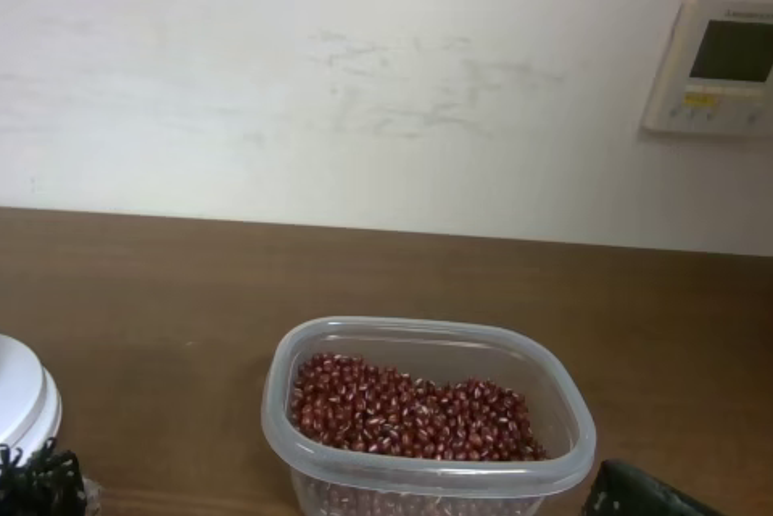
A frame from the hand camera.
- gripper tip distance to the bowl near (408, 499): 164 millimetres
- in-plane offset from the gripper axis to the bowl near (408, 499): 30 millimetres to the right / 119 millimetres down
